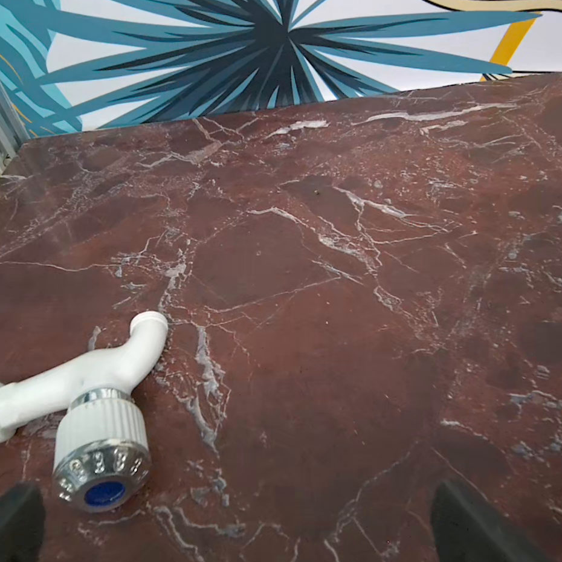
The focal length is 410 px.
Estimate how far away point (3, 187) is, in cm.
36.9
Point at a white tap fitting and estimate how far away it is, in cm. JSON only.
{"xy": [101, 442], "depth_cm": 15.8}
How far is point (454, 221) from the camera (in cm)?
26.0
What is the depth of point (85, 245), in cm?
29.7
